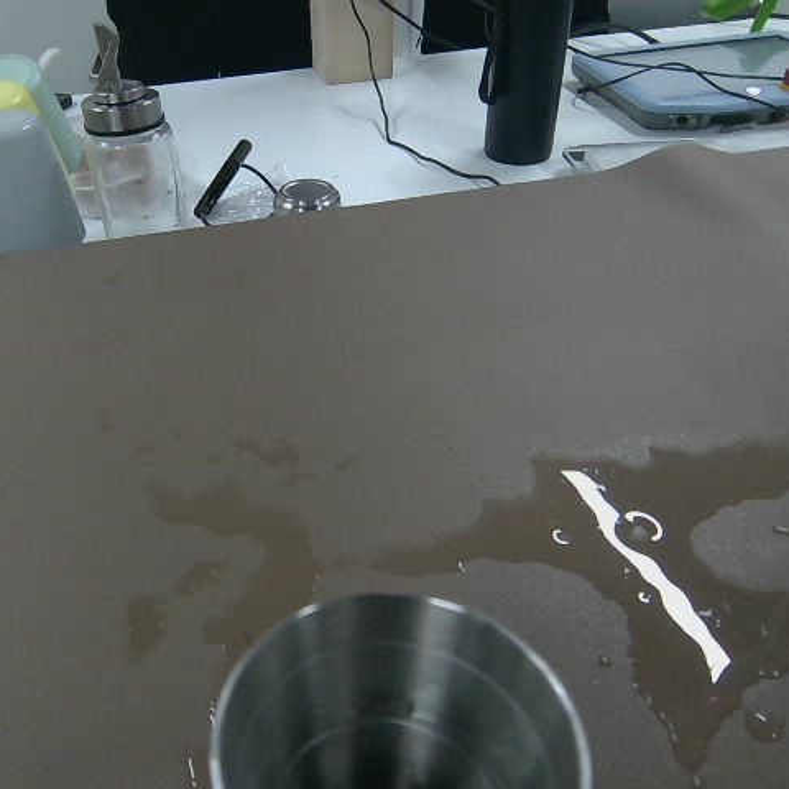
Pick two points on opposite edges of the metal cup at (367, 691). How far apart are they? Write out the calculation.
True span ~ 8.1 cm
Endpoints: (222, 691), (566, 691)
Span in the image = 566 - 222 = 344 px
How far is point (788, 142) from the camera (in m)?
0.803
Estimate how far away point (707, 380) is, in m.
0.336
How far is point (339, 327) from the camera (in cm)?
38.2
